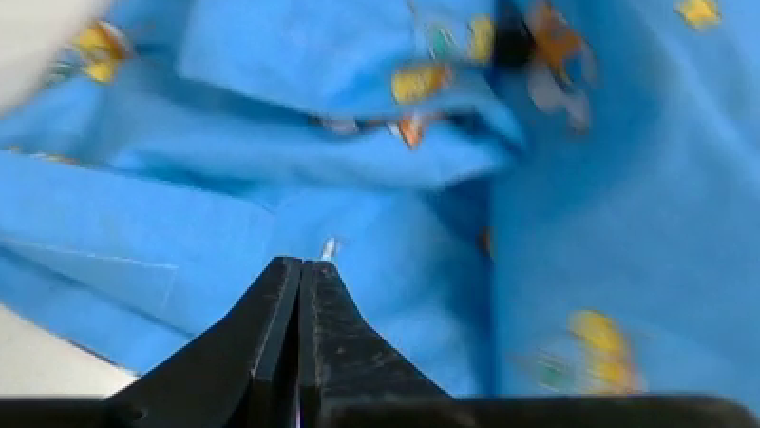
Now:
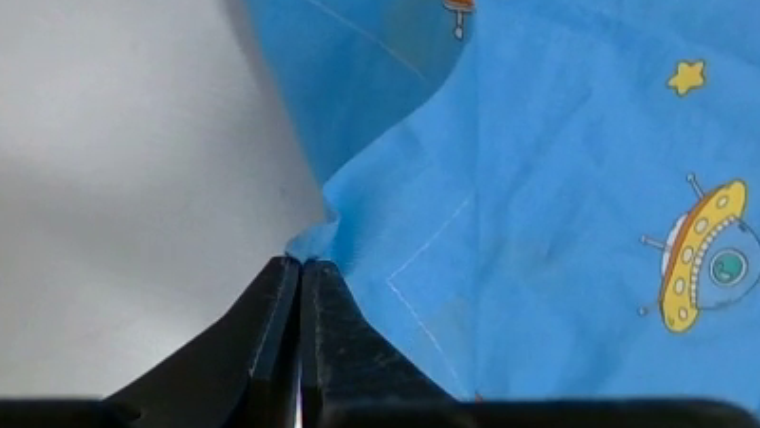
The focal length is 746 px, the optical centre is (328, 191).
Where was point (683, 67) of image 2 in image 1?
hidden
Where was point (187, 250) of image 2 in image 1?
out of view
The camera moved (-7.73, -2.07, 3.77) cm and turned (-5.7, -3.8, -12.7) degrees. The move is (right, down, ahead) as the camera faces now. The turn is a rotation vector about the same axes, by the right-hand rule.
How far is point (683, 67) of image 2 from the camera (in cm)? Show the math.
Match in image 1: hidden, so can't triangulate
Depth ≈ 24.5 cm
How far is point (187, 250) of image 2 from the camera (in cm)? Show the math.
Match in image 1: out of view, so can't triangulate
Depth ≈ 22.6 cm
